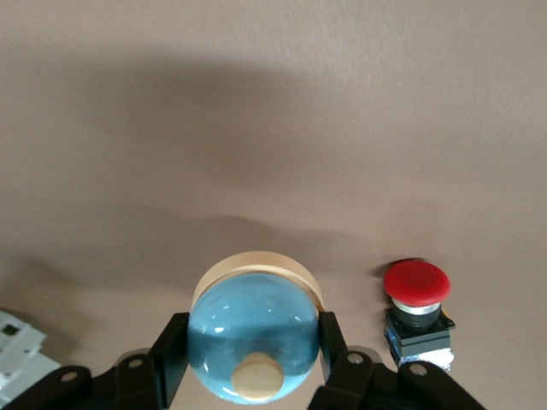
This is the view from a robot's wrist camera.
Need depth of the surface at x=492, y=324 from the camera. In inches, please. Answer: 9.5 in
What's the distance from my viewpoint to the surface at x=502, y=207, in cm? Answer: 20.4 cm
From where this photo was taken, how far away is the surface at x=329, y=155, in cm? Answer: 18.6 cm
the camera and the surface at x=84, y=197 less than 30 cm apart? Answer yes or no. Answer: yes
